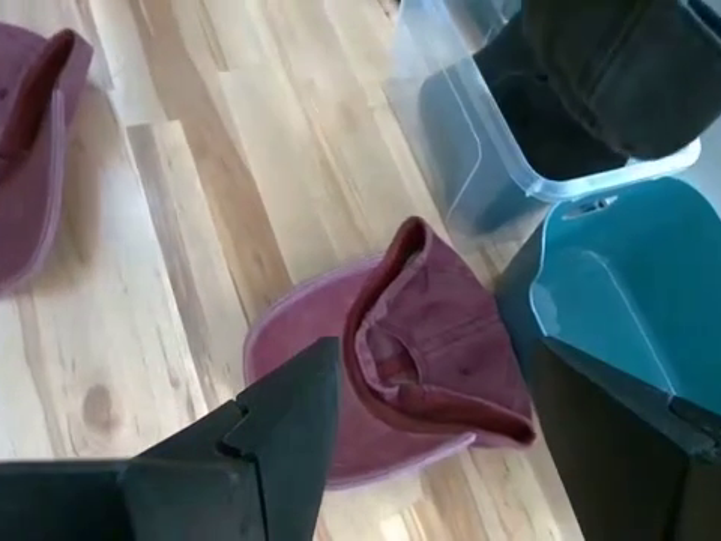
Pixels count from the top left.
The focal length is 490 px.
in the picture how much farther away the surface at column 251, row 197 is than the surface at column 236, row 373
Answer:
Subtracting the depth of the surface at column 236, row 373 from that of the surface at column 251, row 197 gives 58 millimetres.
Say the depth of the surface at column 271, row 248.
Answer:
The surface at column 271, row 248 lies at roughly 417 millimetres from the camera.
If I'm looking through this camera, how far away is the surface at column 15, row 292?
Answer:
The distance from the camera to the surface at column 15, row 292 comes out to 361 millimetres.
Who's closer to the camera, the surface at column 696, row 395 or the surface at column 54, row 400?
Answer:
Of the two, the surface at column 696, row 395 and the surface at column 54, row 400, the one nearest the camera is the surface at column 54, row 400.
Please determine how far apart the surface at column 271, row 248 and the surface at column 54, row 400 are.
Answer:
The vector from the surface at column 271, row 248 to the surface at column 54, row 400 has a length of 183 millimetres.
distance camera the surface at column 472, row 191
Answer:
The estimated depth of the surface at column 472, row 191 from the camera is 406 millimetres.
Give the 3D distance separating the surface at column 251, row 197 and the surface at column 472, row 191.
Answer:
The direct distance between the surface at column 251, row 197 and the surface at column 472, row 191 works out to 188 millimetres.
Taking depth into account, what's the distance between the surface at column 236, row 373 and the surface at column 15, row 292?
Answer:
distance from the surface at column 236, row 373 to the surface at column 15, row 292 is roughly 162 millimetres
